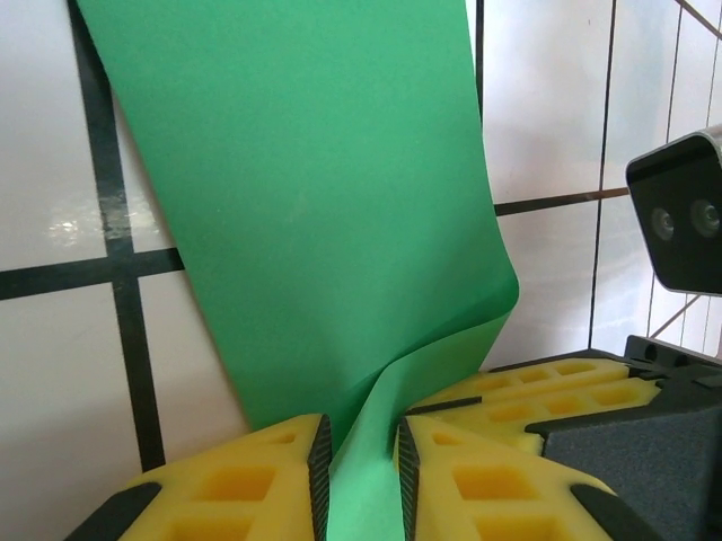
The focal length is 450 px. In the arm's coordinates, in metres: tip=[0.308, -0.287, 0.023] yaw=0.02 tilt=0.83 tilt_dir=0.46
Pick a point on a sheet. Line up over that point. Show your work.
Sheet: pixel (305, 203)
Going straight down, the gripper lands at: (326, 415)
Error right in the picture ≈ -0.005 m
Error up in the picture ≈ 0.048 m
Picture right, in the arm's axes = (cos(yaw), sin(yaw)) = (cos(0.02), sin(0.02)) = (1.000, 0.020)
Picture up, in the arm's axes = (-sin(yaw), cos(yaw)) = (-0.020, 1.000)
Move = error right · picture right + error up · picture up = -0.005 · (1.000, 0.020) + 0.048 · (-0.020, 1.000) = (-0.006, 0.048) m
Target = tip + move = (0.308, -0.287) + (-0.006, 0.048) = (0.302, -0.239) m
Distance to move = √((-0.006)² + 0.048²) = 0.048 m
Lined up already (within 0.02 m)? 0.048 ≥ 0.02, so no
